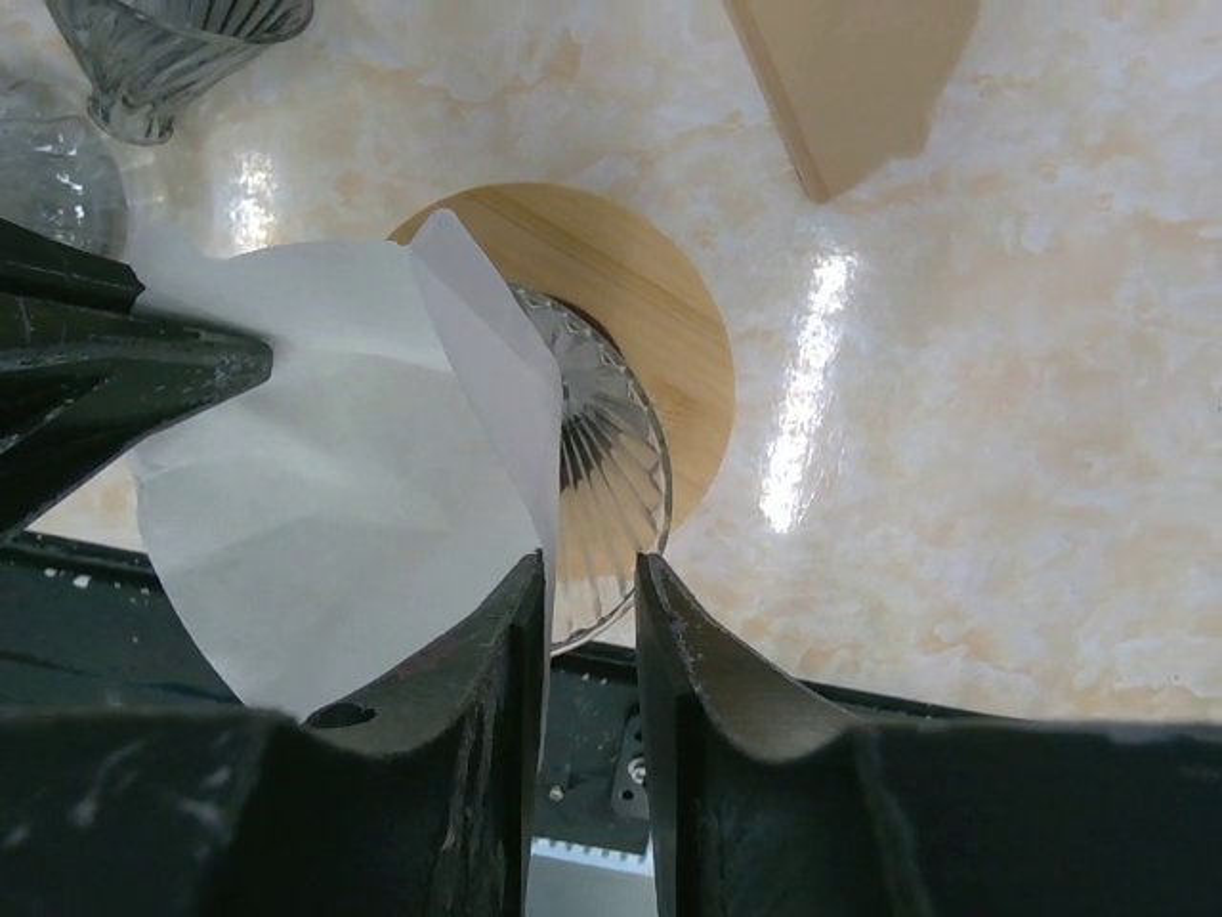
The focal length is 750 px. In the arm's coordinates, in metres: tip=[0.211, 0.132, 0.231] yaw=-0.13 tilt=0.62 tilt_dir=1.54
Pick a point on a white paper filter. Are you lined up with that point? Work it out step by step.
White paper filter: at (340, 511)
Spot straight below the gripper: (612, 470)
Error right in the image ≈ -0.060 m
Error up in the image ≈ 0.003 m
Image right, in the arm's axes = (cos(yaw), sin(yaw)) = (cos(-0.13), sin(-0.13)) = (0.992, -0.130)
Image up, in the arm's axes = (-sin(yaw), cos(yaw)) = (0.130, 0.992)
Move = error right * image right + error up * image up = -0.060 * (0.992, -0.130) + 0.003 * (0.130, 0.992) = (-0.059, 0.011) m
New position = tip + move = (0.211, 0.132) + (-0.059, 0.011) = (0.152, 0.143) m
Length of the move = sqrt((-0.059)^2 + 0.011^2) = 0.060 m
Lined up (within 0.02 m)? 0.060 >= 0.02, so no
